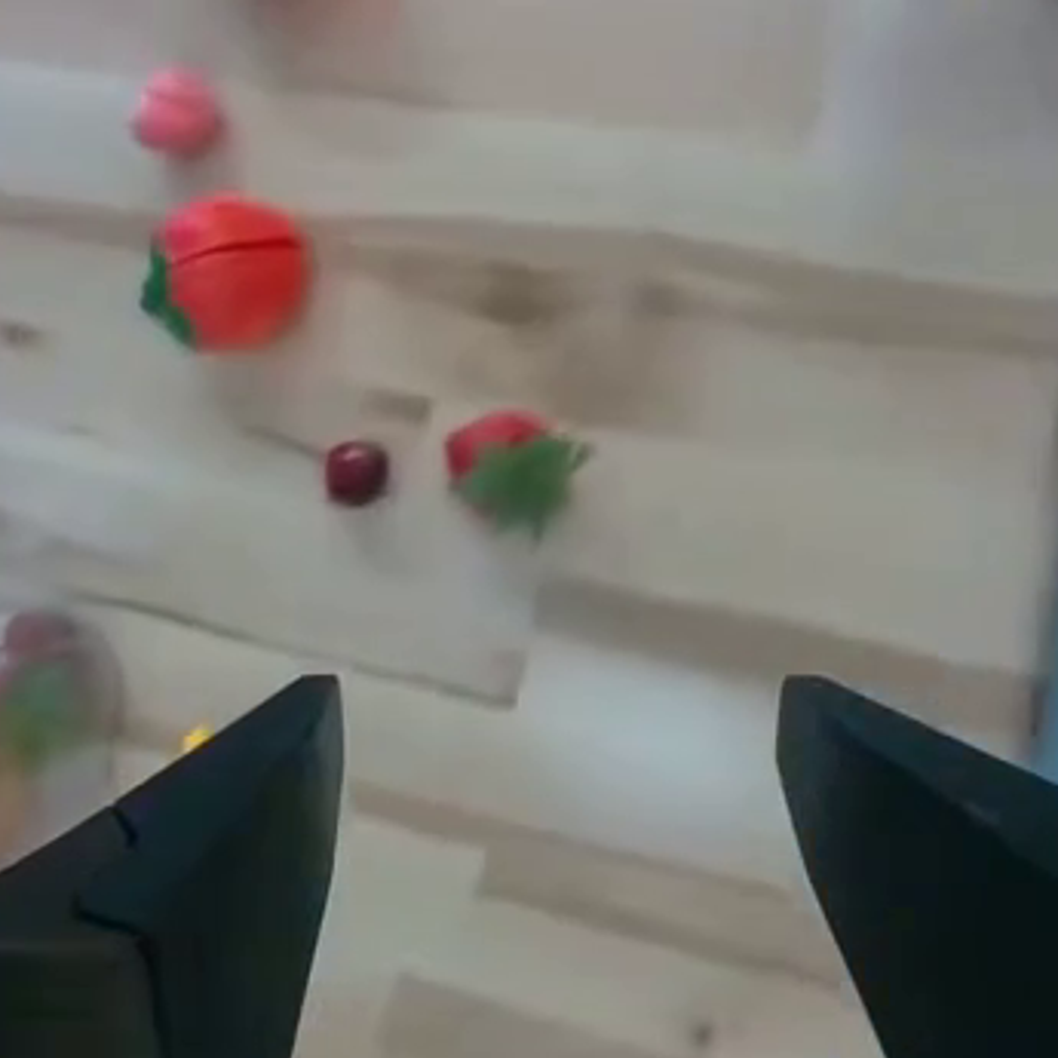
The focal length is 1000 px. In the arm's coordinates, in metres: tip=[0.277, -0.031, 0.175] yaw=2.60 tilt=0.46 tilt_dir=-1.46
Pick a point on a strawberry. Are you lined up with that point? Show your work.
Strawberry: at (513, 461)
Spot straight below the gripper: (714, 613)
Gap right in the image ≈ -0.051 m
Gap up in the image ≈ 0.043 m
Image right, in the arm's axes = (cos(yaw), sin(yaw)) = (cos(2.60), sin(2.60)) = (-0.857, 0.516)
Image up, in the arm's axes = (-sin(yaw), cos(yaw)) = (-0.516, -0.857)
Move = gap right × image right + gap up × image up = -0.051 × (-0.857, 0.516) + 0.043 × (-0.516, -0.857) = (0.022, -0.063) m
Target = tip + move = (0.277, -0.031) + (0.022, -0.063) = (0.299, -0.094) m
Distance to move = √(0.022² + (-0.063)²) = 0.067 m
Lined up (within 0.02 m)? 0.067 ≥ 0.02, so no
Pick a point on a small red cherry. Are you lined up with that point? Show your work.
Small red cherry: at (357, 458)
Spot straight below the gripper: (714, 613)
Gap right in the image ≈ -0.103 m
Gap up in the image ≈ 0.045 m
Image right, in the arm's axes = (cos(yaw), sin(yaw)) = (cos(2.60), sin(2.60)) = (-0.857, 0.516)
Image up, in the arm's axes = (-sin(yaw), cos(yaw)) = (-0.516, -0.857)
Move = gap right × image right + gap up × image up = -0.103 × (-0.857, 0.516) + 0.045 × (-0.516, -0.857) = (0.065, -0.092) m
Target = tip + move = (0.277, -0.031) + (0.065, -0.092) = (0.342, -0.123) m
Distance to move = √(0.065² + (-0.092)²) = 0.113 m
Lined up (within 0.02 m)? 0.113 ≥ 0.02, so no
